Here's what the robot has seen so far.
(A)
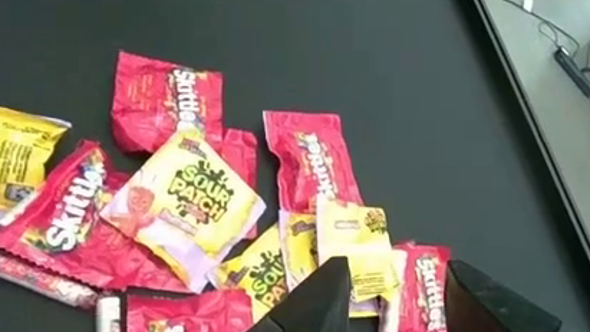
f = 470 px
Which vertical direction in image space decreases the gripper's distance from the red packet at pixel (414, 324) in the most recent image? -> down
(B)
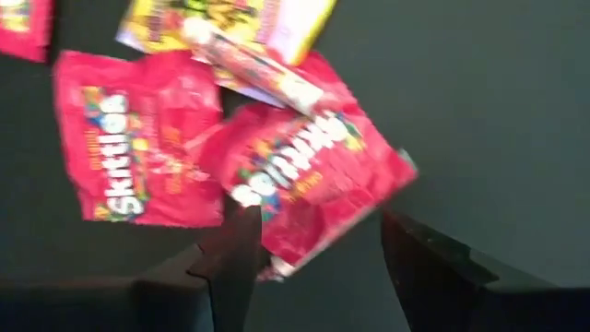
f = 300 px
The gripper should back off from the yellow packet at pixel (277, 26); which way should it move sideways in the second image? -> right
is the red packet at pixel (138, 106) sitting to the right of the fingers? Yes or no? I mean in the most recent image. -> No
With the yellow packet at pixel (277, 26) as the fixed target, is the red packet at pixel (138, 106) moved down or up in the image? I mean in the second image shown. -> up
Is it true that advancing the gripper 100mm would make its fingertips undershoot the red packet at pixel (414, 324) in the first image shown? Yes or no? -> Yes
